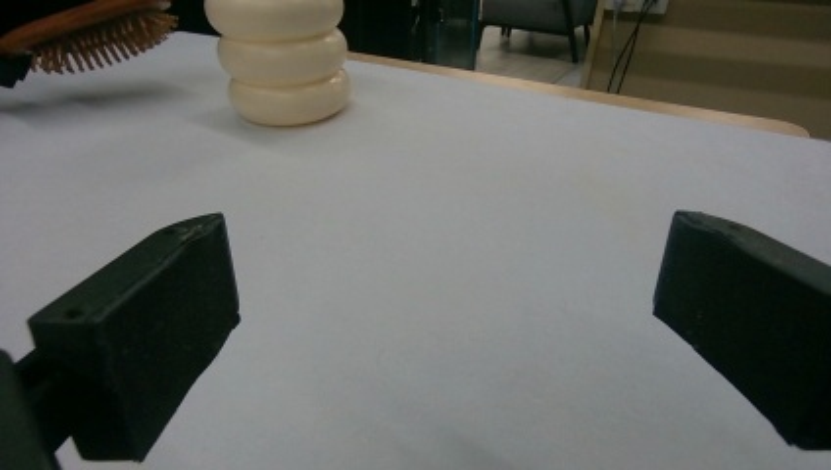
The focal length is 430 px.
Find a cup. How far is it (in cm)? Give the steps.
Pixel: (285, 59)
Edge pixels: (222, 63), (343, 63)
Apparent size = 343 - 222 = 121 px
Real size: about 9.3 cm
Distance = focal length * real size / apparent size = 430 * 9.3 / 121 = 33.0 cm
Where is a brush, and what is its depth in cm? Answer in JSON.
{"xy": [93, 30], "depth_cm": 35.1}
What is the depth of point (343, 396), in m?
0.151
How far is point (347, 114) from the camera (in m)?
0.372
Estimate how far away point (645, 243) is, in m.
0.219
